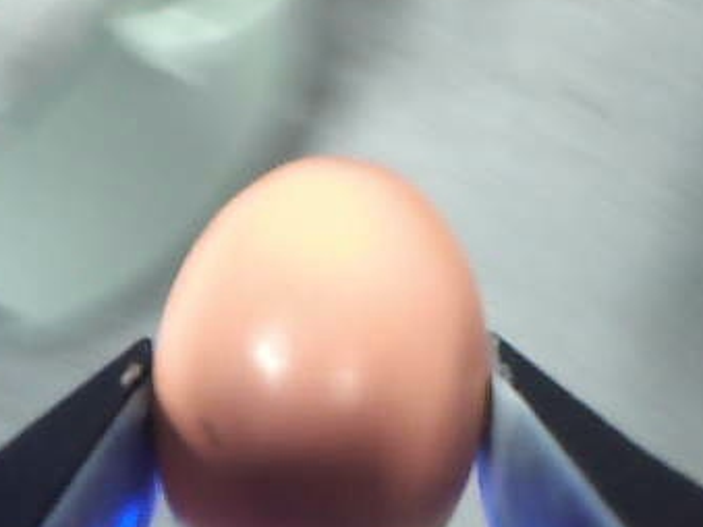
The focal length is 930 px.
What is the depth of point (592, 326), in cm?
31.1
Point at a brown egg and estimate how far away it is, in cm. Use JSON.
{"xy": [324, 370], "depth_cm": 10.1}
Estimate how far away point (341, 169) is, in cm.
12.1
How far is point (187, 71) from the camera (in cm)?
28.4
